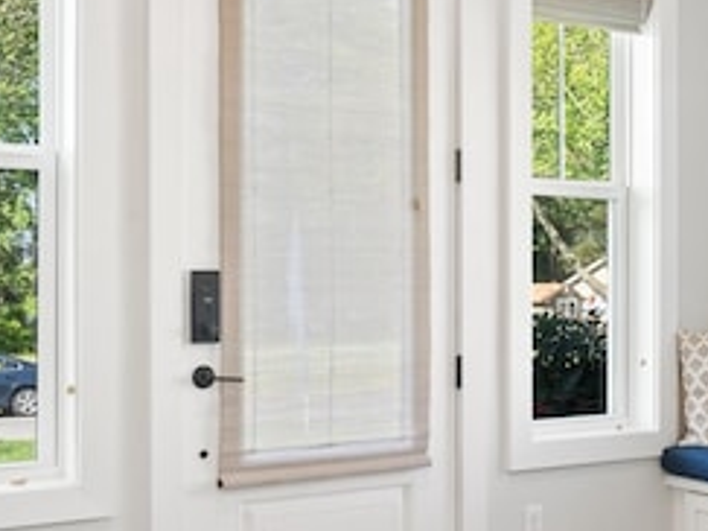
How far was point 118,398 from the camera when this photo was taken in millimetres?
3457

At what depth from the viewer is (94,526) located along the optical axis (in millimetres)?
3431

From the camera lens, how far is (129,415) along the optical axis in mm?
3480

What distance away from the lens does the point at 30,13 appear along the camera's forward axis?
3.49 meters

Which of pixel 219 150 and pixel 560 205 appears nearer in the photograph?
pixel 219 150

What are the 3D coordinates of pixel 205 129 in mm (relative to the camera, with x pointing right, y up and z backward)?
(-418, 388, -3616)

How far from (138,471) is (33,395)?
0.35 metres

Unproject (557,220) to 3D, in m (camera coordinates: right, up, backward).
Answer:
(0.73, 0.16, -4.31)

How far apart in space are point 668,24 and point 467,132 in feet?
3.28

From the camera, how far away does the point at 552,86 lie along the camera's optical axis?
430cm

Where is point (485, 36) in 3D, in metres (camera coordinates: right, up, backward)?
(0.44, 0.76, -4.03)

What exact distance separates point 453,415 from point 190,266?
100cm

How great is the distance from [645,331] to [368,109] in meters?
1.38

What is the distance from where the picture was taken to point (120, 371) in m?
3.47

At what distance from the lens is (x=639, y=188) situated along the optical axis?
4.43 metres

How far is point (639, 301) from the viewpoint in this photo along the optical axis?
4.43 m

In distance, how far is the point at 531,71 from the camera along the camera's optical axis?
419 centimetres

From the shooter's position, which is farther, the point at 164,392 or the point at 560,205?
the point at 560,205

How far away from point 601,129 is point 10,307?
215cm

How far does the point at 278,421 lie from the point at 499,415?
2.62 feet
